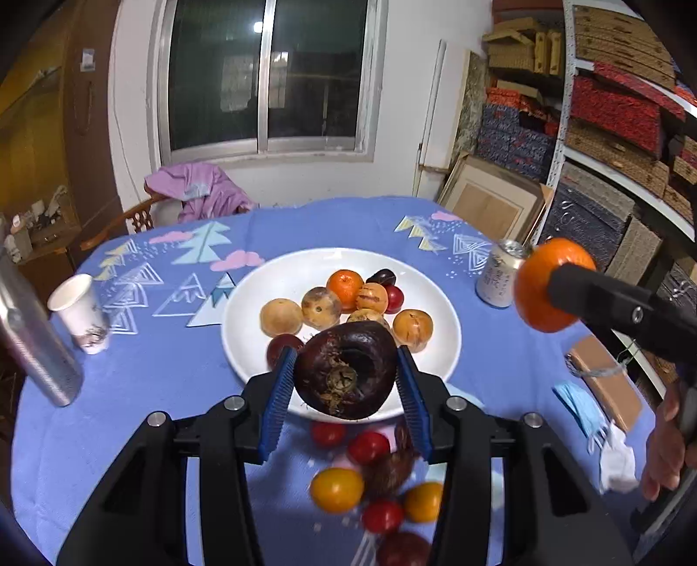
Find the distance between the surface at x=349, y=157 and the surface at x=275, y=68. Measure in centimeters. 65.2 centimeters
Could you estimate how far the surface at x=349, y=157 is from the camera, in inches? 51.9 inches
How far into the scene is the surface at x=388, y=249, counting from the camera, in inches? 18.4 inches
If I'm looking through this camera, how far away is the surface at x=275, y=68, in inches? 39.1 inches
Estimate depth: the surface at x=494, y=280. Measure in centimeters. 34.3 centimeters
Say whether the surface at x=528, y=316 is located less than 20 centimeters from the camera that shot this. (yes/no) yes
